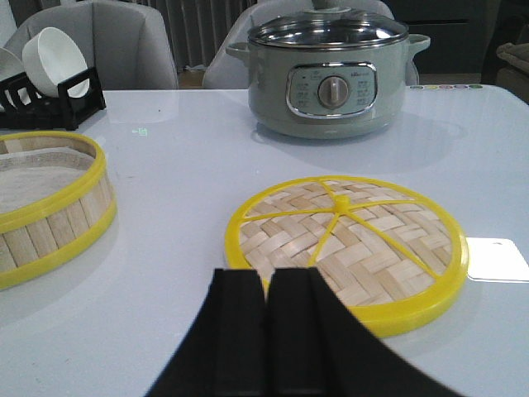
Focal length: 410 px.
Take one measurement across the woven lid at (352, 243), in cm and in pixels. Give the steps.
True size ~ 21.3 cm
Endpoints: (250, 198), (457, 290)
Apparent size = sqrt((457 - 250)**2 + (290 - 198)**2) = 227 px
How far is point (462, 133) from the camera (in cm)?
61.2
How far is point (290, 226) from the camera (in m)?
0.369
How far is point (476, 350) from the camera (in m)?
0.286
